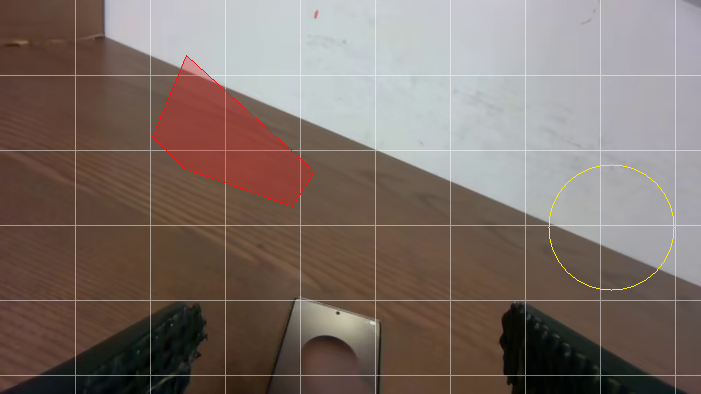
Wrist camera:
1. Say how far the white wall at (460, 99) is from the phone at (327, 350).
About 17.3 in.
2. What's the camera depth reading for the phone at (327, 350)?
About 10.6 in.
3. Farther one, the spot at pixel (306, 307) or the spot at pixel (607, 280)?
The spot at pixel (607, 280).
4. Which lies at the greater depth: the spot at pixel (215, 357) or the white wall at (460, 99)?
The white wall at (460, 99).
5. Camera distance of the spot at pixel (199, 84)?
About 23.3 in.
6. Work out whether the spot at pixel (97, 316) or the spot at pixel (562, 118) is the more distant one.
The spot at pixel (562, 118).
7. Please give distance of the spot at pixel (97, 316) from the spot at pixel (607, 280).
About 24.1 in.
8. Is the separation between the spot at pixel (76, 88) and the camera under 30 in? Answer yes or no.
Yes.
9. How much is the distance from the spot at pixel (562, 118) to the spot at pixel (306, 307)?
About 19.3 in.
